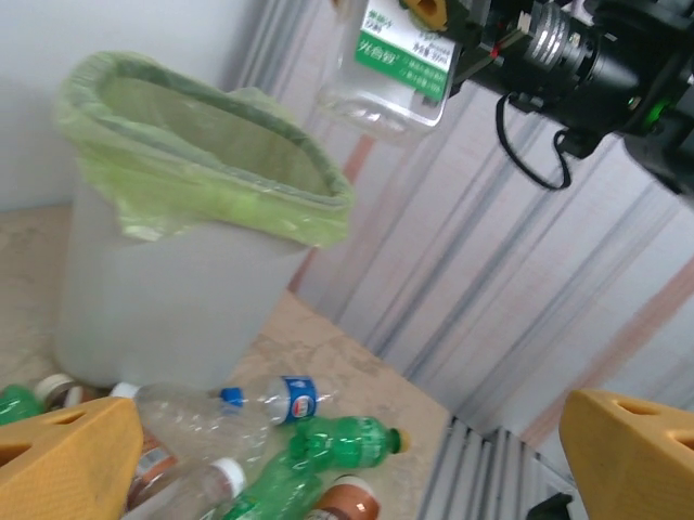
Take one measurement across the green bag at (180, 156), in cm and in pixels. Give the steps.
True size ≈ 24.2 cm
Edges: (58, 126), (353, 200)
Size in pixels = √((353 − 58)² + (200 − 126)²) = 304 px
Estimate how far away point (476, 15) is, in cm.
20.7
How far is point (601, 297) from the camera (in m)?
0.645
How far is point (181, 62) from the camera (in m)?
0.728
